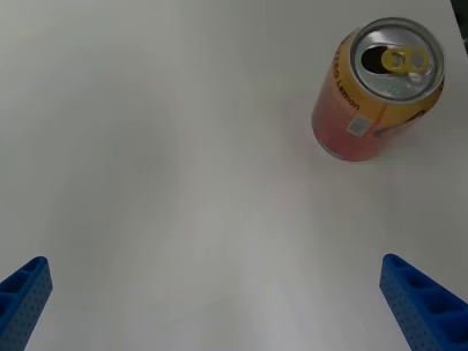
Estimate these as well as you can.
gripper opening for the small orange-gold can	2.5 in
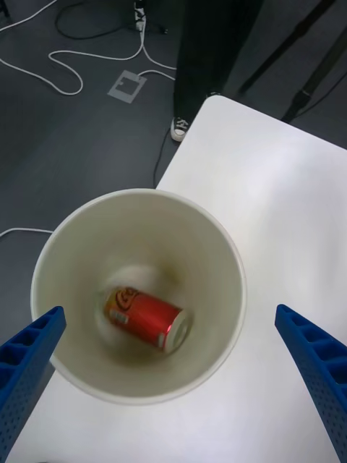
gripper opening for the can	2.3 in
